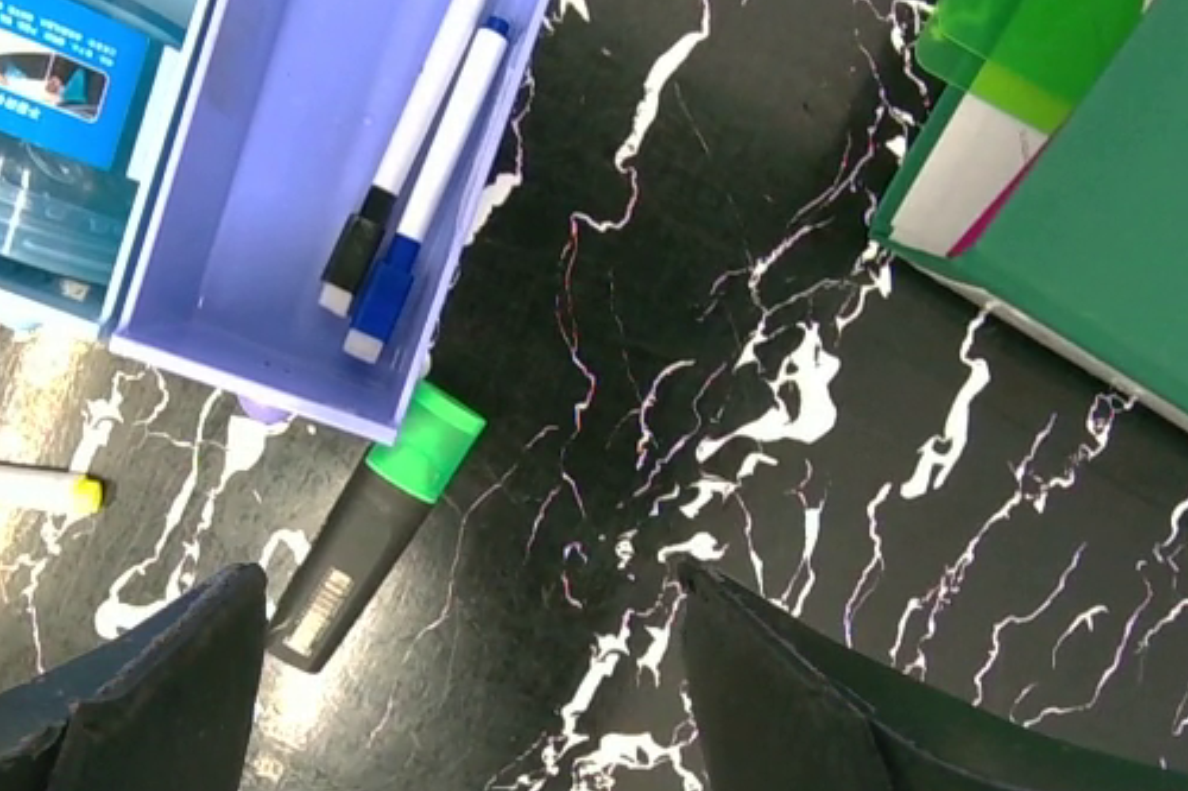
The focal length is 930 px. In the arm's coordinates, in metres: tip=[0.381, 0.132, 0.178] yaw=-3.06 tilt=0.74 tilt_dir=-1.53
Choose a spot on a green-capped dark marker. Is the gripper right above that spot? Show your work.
Green-capped dark marker: pixel (369, 533)
Going straight down, the gripper lands at: (456, 465)
Offset right in the image ~ -0.028 m
Offset up in the image ~ -0.023 m
Image right, in the arm's axes = (cos(yaw), sin(yaw)) = (cos(-3.06), sin(-3.06)) = (-0.997, -0.082)
Image up, in the arm's axes = (-sin(yaw), cos(yaw)) = (0.082, -0.997)
Move = offset right * image right + offset up * image up = -0.028 * (-0.997, -0.082) + (-0.023) * (0.082, -0.997) = (0.026, 0.025) m
Target = tip + move = (0.381, 0.132) + (0.026, 0.025) = (0.407, 0.157) m
Distance to move = sqrt(0.026**2 + 0.025**2) = 0.036 m
Lined up (within 0.02 m)? 0.036 >= 0.02, so no
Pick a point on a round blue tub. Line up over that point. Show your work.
Round blue tub: pixel (29, 112)
Going straight down, the gripper lands at: (456, 465)
Offset right in the image ~ -0.105 m
Offset up in the image ~ 0.096 m
Image right, in the arm's axes = (cos(yaw), sin(yaw)) = (cos(-3.06), sin(-3.06)) = (-0.997, -0.082)
Image up, in the arm's axes = (-sin(yaw), cos(yaw)) = (0.082, -0.997)
Move = offset right * image right + offset up * image up = -0.105 * (-0.997, -0.082) + 0.096 * (0.082, -0.997) = (0.113, -0.087) m
Target = tip + move = (0.381, 0.132) + (0.113, -0.087) = (0.494, 0.045) m
Distance to move = sqrt(0.113**2 + (-0.087)**2) = 0.143 m
Lined up to begin with (within 0.02 m)? 0.143 >= 0.02, so no
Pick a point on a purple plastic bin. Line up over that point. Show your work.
Purple plastic bin: pixel (279, 77)
Going straight down, the gripper lands at: (456, 465)
Offset right in the image ~ -0.053 m
Offset up in the image ~ 0.122 m
Image right, in the arm's axes = (cos(yaw), sin(yaw)) = (cos(-3.06), sin(-3.06)) = (-0.997, -0.082)
Image up, in the arm's axes = (-sin(yaw), cos(yaw)) = (0.082, -0.997)
Move = offset right * image right + offset up * image up = -0.053 * (-0.997, -0.082) + 0.122 * (0.082, -0.997) = (0.063, -0.117) m
Target = tip + move = (0.381, 0.132) + (0.063, -0.117) = (0.444, 0.015) m
Distance to move = sqrt(0.063**2 + (-0.117)**2) = 0.133 m
Lined up to begin with (within 0.02 m)? 0.133 >= 0.02, so no
